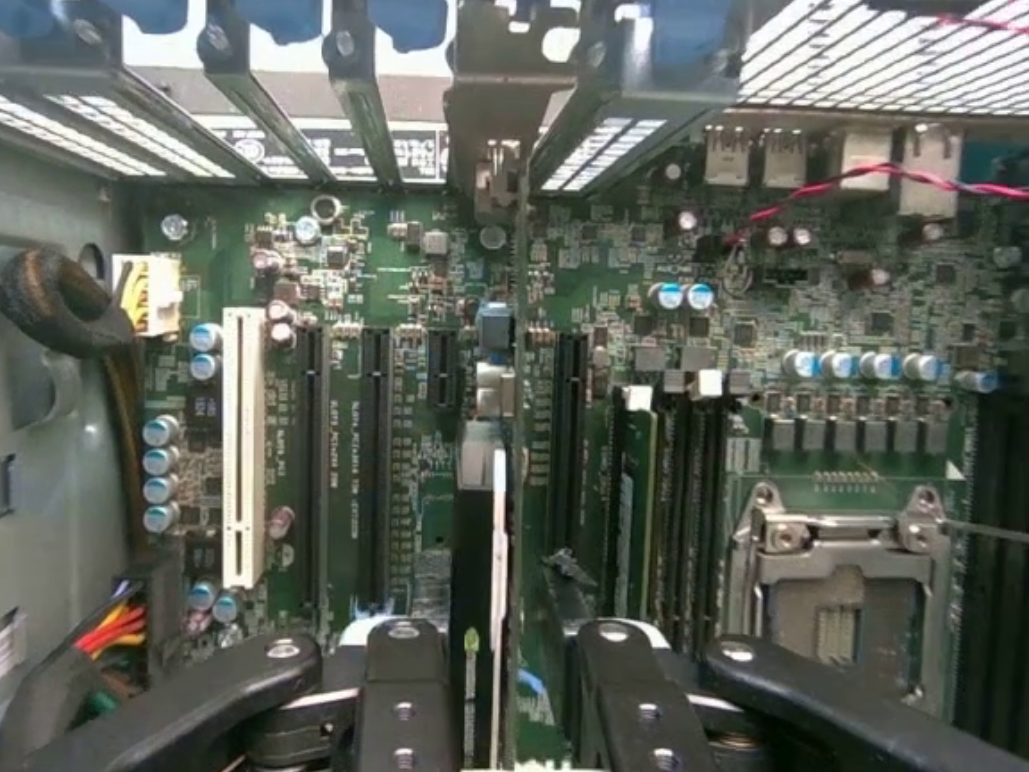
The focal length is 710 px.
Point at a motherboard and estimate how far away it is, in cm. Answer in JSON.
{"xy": [733, 388], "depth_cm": 21.1}
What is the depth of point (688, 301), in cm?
21.9
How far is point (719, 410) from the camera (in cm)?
22.2
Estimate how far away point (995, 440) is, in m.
0.233
